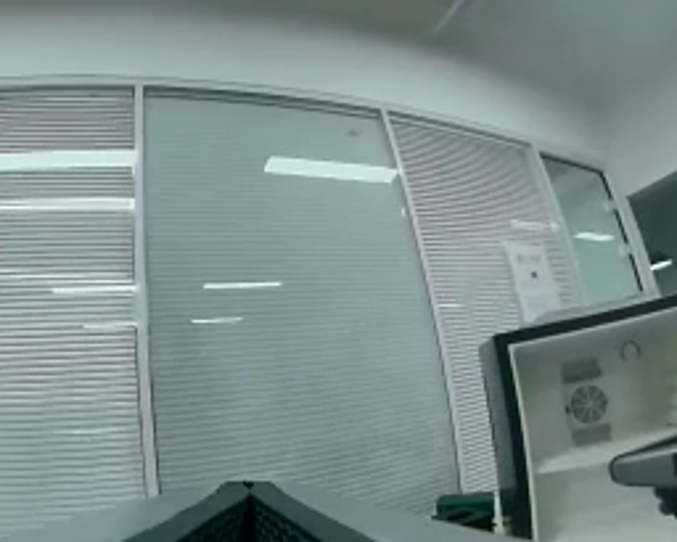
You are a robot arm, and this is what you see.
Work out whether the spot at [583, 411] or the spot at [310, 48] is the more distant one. The spot at [310, 48].
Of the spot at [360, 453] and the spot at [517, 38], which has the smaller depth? The spot at [360, 453].
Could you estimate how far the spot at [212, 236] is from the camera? About 1.3 metres.
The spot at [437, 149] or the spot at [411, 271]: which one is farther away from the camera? The spot at [437, 149].
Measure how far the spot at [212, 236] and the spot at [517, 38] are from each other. About 2.8 metres.
